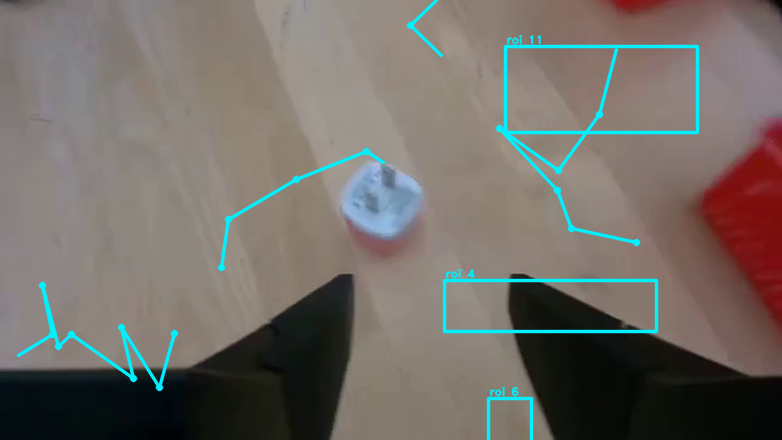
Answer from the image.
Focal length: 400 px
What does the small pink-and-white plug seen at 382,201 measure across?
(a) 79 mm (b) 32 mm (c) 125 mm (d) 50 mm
b
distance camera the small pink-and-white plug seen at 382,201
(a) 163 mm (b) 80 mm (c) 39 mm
a
